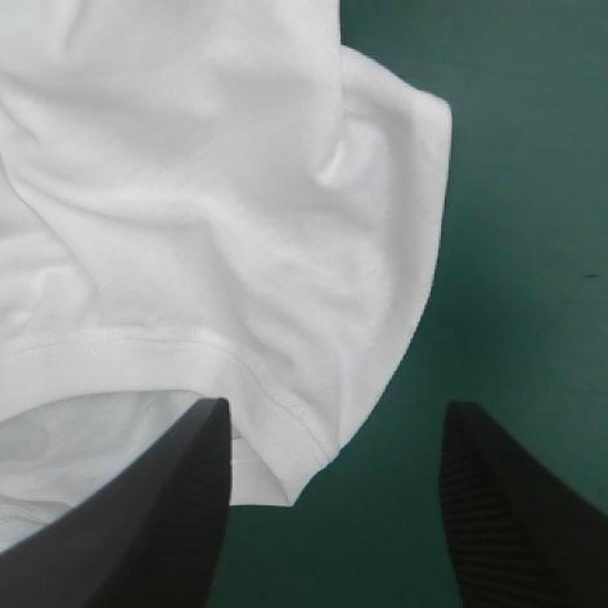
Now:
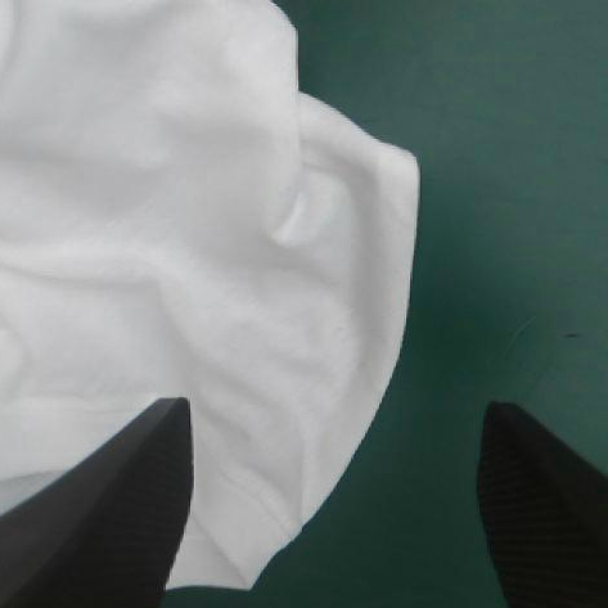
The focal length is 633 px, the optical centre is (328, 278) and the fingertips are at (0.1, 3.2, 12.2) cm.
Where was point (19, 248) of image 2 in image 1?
[86, 190]
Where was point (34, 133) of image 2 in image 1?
[102, 81]
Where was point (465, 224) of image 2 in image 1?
[494, 168]
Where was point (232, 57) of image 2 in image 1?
[281, 10]
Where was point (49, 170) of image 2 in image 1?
[114, 117]
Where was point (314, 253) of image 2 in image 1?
[353, 197]
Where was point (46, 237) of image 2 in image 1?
[111, 180]
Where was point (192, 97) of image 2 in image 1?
[243, 48]
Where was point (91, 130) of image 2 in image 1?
[153, 79]
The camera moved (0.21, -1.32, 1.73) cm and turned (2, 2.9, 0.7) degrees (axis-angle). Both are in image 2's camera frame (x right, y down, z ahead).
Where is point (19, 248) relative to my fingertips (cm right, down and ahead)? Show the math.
Match in image 1: (86, 190)
Lens distortion: small
Without the rotation = (86, 190) rotated by (-2, -2.9, -0.7) degrees = (49, 214)
Disparity in y = 214 − 248 = -34 px
Pixels from centre = 214 − 278 = -64 px
Depth = (focal length × move down − pixels from centre × move ahead) / disparity = (633 × (-1.32) − (-64) × 1.73) / (-34) = (-835.56 − (-110.72)) / (-34) = -724.84 / (-34) = 21.3 cm
Right of the camera = (x − centre x) × depth / focal length = (19 − 328) × 21.3 / 633 = -10.4 cm
Down from the camera = (y − centre y) × depth / focal length = (248 − 278) × 21.3 / 633 = -1.0 cm
From the fingertips = (right, down, depth) − fingertips = (-10.4, -1.0, 21.3) − (0.1, 3.2, 12.2) = (-10.5, -4.2, 9.1) cm
Between the fingers? no
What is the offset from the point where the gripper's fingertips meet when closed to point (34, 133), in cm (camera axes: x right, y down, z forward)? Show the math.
Match in image 1: (102, 81)
Lens distortion: small
Without the rotation = (102, 81) rotated by (-2, -2.9, -0.7) degrees = (65, 104)
Disparity in x = 65 − 34 = 31 px
Pixels from centre = 65 − 328 = -263 px
Depth = (focal length × move right − pixels from centre × move ahead) / disparity = (633 × 0.21 − (-263) × 1.73) / 31 = (132.93 − (-454.99)) / 31 = 587.92 / 31 = 19.0 cm
Right of the camera = (x − centre x) × depth / focal length = (34 − 328) × 19.0 / 633 = -8.8 cm
Down from the camera = (y − centre y) × depth / focal length = (133 − 278) × 19.0 / 633 = -4.4 cm
From the fingertips = (right, down, depth) − fingertips = (-8.8, -4.4, 19.0) − (0.1, 3.2, 12.2) = (-8.9, -7.6, 6.8) cm
Between the fingers? no
